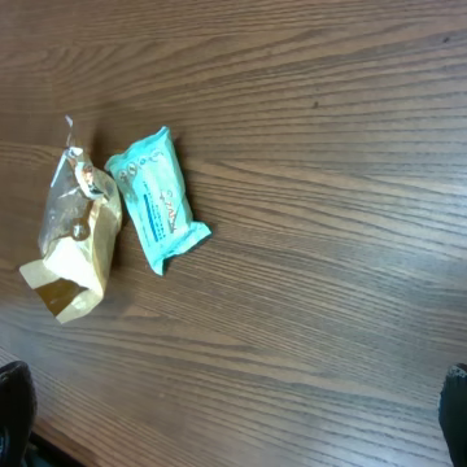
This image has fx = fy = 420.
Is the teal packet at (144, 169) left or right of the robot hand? Looks like left.
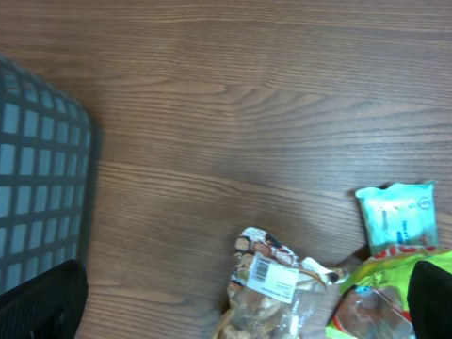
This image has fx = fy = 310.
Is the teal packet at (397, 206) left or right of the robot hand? Looks like right.
